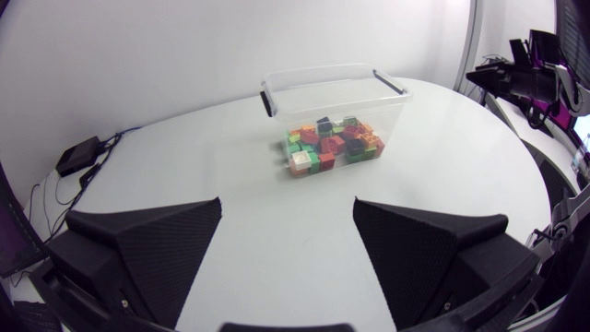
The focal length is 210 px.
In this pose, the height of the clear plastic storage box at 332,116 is 177 mm.
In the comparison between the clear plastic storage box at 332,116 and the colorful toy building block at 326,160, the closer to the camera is the clear plastic storage box.
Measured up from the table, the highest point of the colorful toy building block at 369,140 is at 81 mm.
